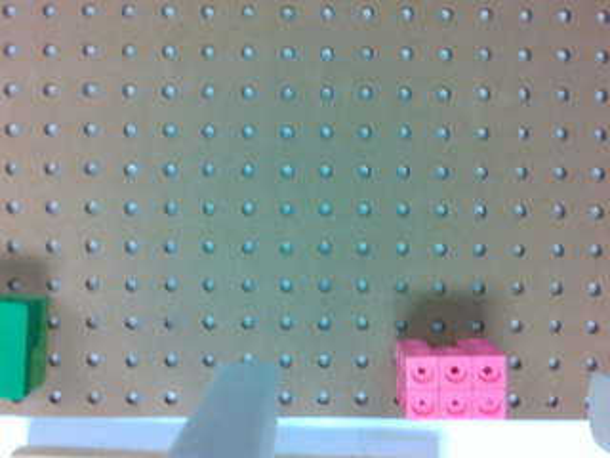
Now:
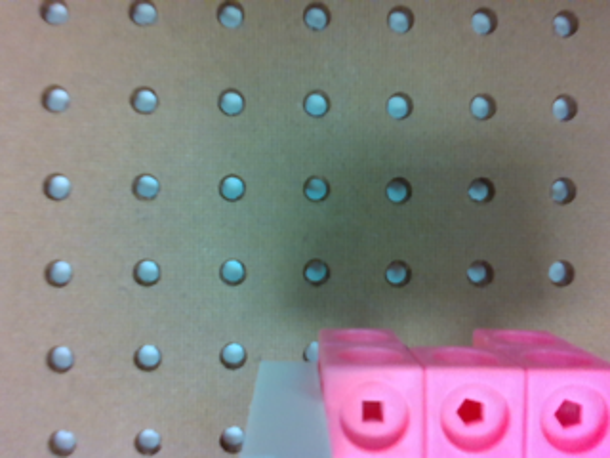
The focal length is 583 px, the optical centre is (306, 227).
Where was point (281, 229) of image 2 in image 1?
[385, 305]
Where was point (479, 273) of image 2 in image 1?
[477, 326]
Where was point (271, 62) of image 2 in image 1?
[381, 230]
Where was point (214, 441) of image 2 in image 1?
[353, 400]
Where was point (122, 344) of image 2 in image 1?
[313, 356]
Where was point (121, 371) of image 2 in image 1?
[312, 368]
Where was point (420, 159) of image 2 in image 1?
[450, 274]
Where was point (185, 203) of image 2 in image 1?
[342, 293]
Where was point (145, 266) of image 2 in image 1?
[323, 321]
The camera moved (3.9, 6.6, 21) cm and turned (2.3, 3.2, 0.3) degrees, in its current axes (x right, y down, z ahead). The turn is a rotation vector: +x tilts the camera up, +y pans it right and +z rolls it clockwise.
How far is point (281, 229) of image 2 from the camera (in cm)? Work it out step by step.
Match in image 1: (385, 305)
Lens distortion: small
Without the rotation = (385, 305) rotated by (-2.3, -3.2, -0.3) degrees = (353, 328)
Shift in y = 328 − 229 = 99 px
Pixels from centre = 328 − 227 = 101 px
Depth = (focal length × move down − pixels from centre × move ahead) / shift = (583 × 6.6 − 101 × 21) / 99 = (3847.8 − 2121) / 99 = 1726.8 / 99 = 17.4 cm
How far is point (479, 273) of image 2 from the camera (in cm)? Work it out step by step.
Match in image 1: (477, 326)
Lens distortion: small
Without the rotation = (477, 326) rotated by (-2.3, -3.2, -0.3) degrees = (444, 348)
Shift in y = 348 − 273 = 75 px
Pixels from centre = 348 − 227 = 121 px
Depth = (focal length × move down − pixels from centre × move ahead) / shift = (583 × 6.6 − 121 × 21) / 75 = (3847.8 − 2541) / 75 = 1306.8 / 75 = 17.4 cm
